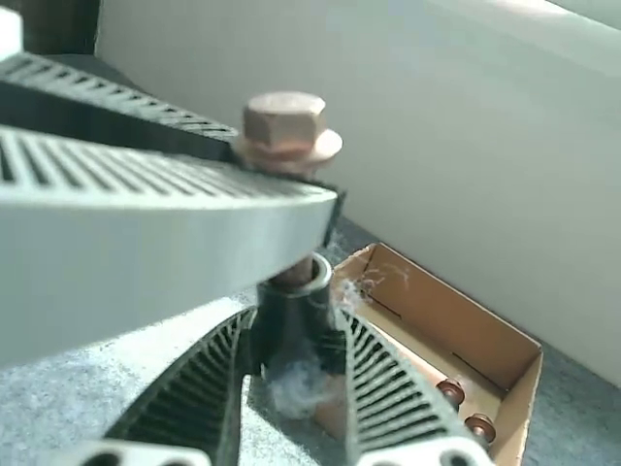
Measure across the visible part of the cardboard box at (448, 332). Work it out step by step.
True span ≈ 17.2 cm
Endpoints: (367, 248), (530, 417)
Span in the image = sqrt((530 - 367)^2 + (417 - 248)^2) = 235 px
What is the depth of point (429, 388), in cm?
8.6
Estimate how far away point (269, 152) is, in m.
0.074
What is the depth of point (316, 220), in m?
0.075
